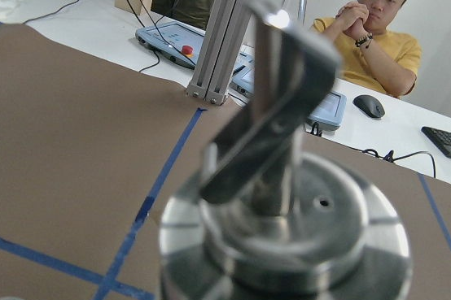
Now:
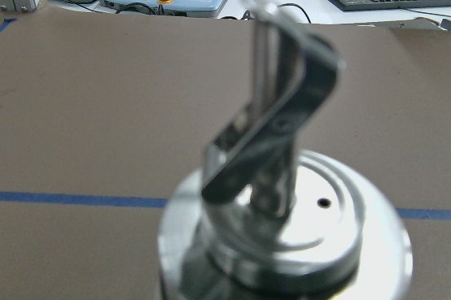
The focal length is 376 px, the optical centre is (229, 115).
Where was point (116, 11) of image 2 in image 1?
[246, 99]
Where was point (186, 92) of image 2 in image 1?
hidden
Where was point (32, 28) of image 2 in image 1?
[222, 124]
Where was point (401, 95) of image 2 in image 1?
out of view
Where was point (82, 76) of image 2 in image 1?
hidden
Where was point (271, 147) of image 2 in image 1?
moved
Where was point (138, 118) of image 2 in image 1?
hidden
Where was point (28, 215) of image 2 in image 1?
out of view
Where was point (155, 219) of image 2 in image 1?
out of view
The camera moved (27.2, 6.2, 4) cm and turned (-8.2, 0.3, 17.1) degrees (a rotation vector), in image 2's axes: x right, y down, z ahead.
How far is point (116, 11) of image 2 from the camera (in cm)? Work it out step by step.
Match in image 1: (246, 99)
Lens distortion: small
Without the rotation = (246, 99) rotated by (8.2, -0.3, -17.1) degrees = (231, 41)
Shift in x = 231 - 116 = 115 px
Pixels from centre = 231 - 229 = 2 px
Depth = (focal length * move right - pixels from centre * move ahead) / shift = (376 * 27.2 - 2 * 4) / 115 = (10227.2 - 8) / 115 = 10219.2 / 115 = 88.9 cm
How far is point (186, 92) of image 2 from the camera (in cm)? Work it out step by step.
Match in image 1: hidden, so can't triangulate
Estimated depth ~ 44.7 cm
